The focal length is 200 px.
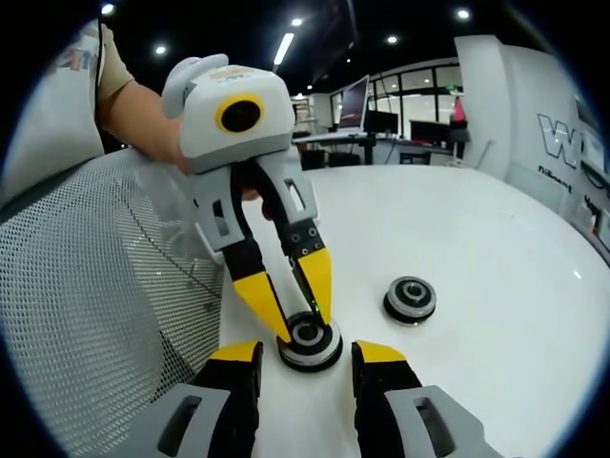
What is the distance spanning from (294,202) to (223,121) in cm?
7.0

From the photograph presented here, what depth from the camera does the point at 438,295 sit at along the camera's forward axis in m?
0.157

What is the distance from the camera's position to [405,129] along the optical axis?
3.116 meters

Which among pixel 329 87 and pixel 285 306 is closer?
pixel 285 306

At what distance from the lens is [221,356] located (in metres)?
0.081

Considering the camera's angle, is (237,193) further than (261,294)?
Yes

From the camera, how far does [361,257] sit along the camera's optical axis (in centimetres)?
21.9

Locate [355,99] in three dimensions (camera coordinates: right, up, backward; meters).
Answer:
(0.196, 0.578, -0.657)

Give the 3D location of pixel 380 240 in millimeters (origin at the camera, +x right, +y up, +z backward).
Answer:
(92, 1, -244)

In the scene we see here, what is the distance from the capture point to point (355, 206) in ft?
1.120

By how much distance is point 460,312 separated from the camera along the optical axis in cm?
13.4

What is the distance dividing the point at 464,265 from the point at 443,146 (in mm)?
2553

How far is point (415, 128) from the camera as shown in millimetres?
2530

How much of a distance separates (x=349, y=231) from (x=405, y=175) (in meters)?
0.421

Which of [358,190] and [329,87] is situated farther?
[329,87]

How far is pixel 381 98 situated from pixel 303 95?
6.334ft

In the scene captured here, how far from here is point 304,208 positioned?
133mm
